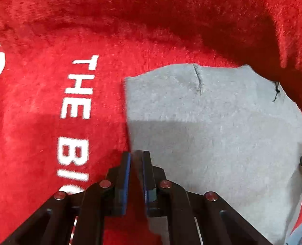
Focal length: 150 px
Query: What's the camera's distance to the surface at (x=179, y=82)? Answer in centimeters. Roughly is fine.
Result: 18
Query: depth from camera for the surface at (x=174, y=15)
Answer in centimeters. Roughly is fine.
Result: 15
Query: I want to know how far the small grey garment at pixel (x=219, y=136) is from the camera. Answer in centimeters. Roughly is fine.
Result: 18
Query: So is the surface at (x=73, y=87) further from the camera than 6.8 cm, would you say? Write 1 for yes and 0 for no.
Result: 1
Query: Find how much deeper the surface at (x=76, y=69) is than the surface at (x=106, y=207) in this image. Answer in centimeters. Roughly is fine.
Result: 10
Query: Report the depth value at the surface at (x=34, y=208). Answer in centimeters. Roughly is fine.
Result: 12
